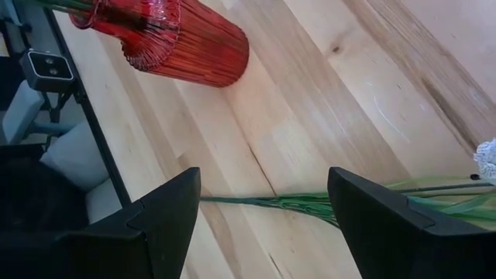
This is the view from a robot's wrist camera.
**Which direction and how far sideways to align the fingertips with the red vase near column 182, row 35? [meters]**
The lateral move that lines the hand up with the red vase near column 182, row 35 is 0.051 meters to the left.

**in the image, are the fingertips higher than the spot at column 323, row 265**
Yes.

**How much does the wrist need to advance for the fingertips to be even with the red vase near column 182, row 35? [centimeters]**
Moving straight along its axis, the tool tip reaches the level of the red vase near column 182, row 35 after 7.4 centimeters.

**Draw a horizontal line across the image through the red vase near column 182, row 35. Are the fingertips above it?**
No.

